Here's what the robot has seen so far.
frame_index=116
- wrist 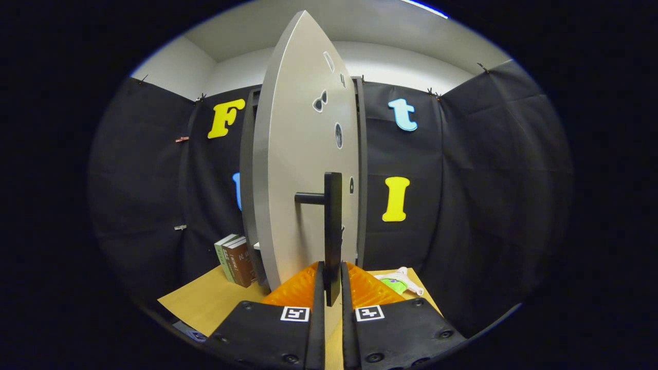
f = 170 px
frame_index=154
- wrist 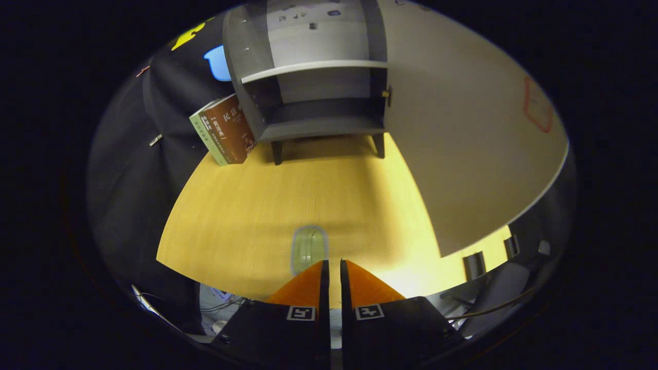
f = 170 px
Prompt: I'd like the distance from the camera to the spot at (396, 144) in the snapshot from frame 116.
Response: 1.011 metres

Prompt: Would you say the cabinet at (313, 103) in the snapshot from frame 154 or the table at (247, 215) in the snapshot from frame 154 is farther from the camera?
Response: the cabinet

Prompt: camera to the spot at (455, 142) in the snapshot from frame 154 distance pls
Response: 0.159 metres

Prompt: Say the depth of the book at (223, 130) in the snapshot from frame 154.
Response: 0.426 metres

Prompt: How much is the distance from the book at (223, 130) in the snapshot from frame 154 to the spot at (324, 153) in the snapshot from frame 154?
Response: 0.346 metres

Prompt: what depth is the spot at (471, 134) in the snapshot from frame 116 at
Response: 0.739 metres

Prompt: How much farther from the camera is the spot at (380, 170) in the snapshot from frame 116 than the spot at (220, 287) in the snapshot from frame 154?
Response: 0.772 metres

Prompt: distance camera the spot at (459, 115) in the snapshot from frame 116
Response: 0.801 metres

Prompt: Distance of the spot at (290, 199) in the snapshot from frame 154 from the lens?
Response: 0.414 metres

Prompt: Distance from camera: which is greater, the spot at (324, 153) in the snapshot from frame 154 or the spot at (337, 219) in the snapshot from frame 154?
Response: the spot at (324, 153) in the snapshot from frame 154

